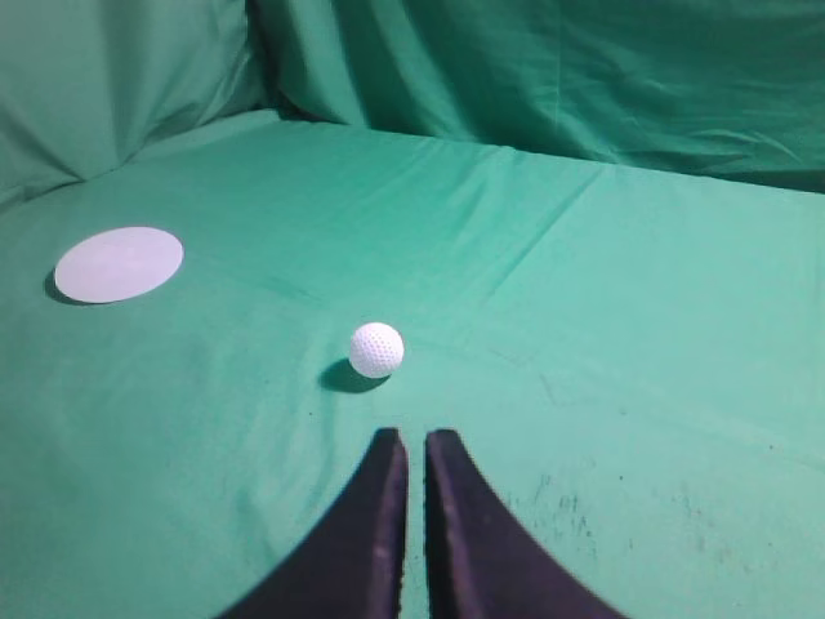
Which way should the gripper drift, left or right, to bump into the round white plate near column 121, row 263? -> Left.
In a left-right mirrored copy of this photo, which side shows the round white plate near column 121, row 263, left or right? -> Right.
